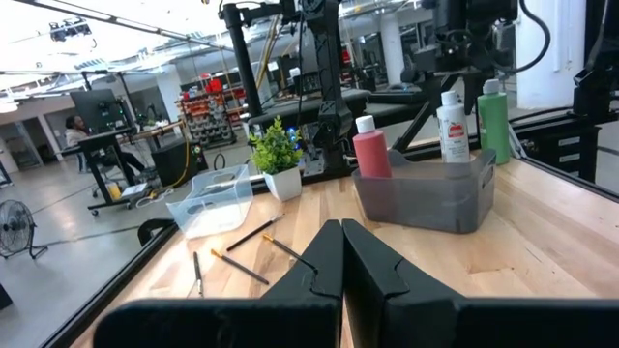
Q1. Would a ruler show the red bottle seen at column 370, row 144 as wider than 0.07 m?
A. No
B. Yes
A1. A

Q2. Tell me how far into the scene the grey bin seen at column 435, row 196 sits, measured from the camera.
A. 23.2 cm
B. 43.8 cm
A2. B

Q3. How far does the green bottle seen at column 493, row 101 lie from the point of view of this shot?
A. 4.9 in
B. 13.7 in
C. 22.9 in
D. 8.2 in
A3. C

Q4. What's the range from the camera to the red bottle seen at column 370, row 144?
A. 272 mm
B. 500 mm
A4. B

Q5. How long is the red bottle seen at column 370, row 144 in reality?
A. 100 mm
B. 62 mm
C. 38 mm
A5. A

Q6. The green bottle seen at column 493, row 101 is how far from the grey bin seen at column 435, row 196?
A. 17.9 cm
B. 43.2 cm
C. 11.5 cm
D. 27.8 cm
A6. D

